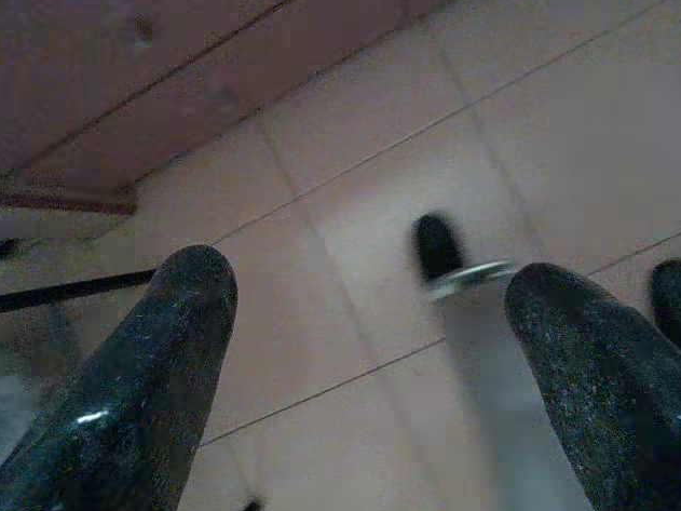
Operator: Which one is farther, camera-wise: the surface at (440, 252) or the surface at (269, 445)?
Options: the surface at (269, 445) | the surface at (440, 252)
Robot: the surface at (269, 445)
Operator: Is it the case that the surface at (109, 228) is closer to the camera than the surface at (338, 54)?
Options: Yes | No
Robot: No
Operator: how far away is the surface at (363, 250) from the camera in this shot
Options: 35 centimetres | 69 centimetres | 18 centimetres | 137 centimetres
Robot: 69 centimetres
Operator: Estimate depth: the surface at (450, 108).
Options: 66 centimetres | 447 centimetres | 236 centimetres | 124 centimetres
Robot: 66 centimetres
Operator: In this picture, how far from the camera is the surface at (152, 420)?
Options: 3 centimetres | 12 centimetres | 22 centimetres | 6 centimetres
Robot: 6 centimetres
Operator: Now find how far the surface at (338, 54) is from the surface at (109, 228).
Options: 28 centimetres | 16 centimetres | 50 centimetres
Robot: 50 centimetres
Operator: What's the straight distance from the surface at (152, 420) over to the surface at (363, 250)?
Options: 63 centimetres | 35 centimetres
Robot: 63 centimetres
